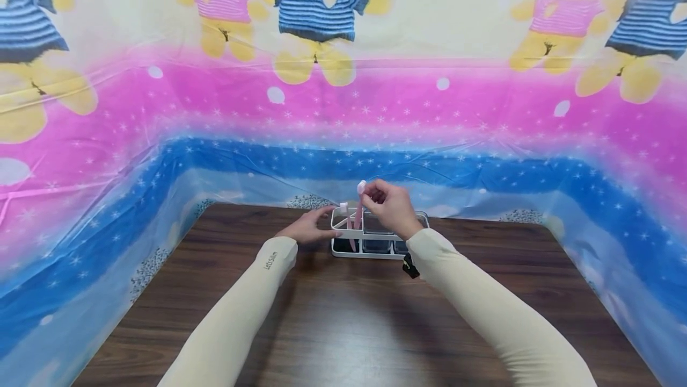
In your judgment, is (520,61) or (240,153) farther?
(240,153)

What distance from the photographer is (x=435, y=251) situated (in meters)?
0.396

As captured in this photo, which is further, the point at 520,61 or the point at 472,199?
the point at 472,199

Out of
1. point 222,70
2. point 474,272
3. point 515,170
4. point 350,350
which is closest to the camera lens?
point 474,272

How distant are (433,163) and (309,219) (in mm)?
358

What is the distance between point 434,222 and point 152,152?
29.03 inches

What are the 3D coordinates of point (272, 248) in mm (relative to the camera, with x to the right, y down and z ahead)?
(-131, 101, 464)

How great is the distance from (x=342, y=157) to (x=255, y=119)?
0.751ft

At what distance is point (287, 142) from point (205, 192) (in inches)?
12.81

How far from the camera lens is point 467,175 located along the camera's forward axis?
2.309 ft

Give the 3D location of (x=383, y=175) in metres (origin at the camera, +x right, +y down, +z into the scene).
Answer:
(0.096, -0.060, 0.727)

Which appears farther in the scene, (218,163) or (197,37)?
(218,163)

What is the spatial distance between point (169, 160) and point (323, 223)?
0.411 m

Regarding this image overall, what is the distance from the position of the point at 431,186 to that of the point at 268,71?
505 mm

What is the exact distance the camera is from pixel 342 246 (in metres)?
0.671

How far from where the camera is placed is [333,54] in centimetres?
53.7

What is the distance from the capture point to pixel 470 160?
26.83 inches

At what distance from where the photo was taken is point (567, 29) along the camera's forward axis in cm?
50.1

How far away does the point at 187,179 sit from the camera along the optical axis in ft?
2.426

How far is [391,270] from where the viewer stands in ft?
2.113

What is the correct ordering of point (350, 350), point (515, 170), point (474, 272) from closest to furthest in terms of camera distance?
1. point (474, 272)
2. point (350, 350)
3. point (515, 170)

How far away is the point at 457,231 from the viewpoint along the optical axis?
74.6 centimetres

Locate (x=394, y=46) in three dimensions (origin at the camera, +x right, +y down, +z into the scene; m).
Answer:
(0.093, -0.331, 0.539)
